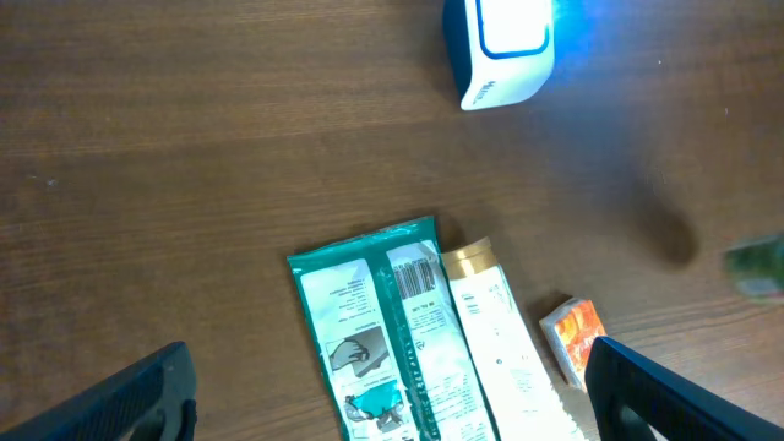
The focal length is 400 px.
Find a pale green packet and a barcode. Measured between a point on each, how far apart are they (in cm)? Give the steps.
Pale green packet: at (398, 374), depth ~ 35.1 cm
Barcode: at (414, 277), depth ~ 37.2 cm
Offset in the image plane ~ 8.4 cm
Depth offset = 37.2 - 35.1 = 2.1 cm
Total distance = sqrt(offset in the image plane**2 + depth offset**2) = sqrt(8.4**2 + 2.1**2) = 8.7 cm
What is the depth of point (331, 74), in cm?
40.0
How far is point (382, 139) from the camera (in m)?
0.401
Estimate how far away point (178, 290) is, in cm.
34.0
